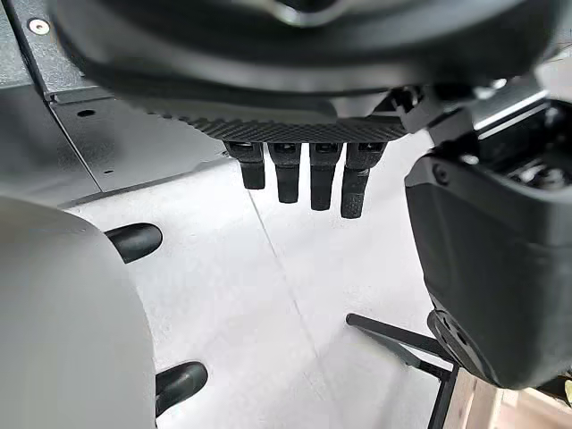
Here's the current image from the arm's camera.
Pixel (214, 271) and pixel (368, 271): which one is nearer to the camera?
Pixel (214, 271) is closer to the camera.

i need the depth for pixel (212, 328)
57.5 cm or so.

Give me the direct distance from pixel (94, 202) to pixel (214, 271).
~25.7 cm

I'm trying to figure out if pixel (231, 237) or pixel (94, 202) is closer to the camera. Which?
Pixel (94, 202) sits closer.

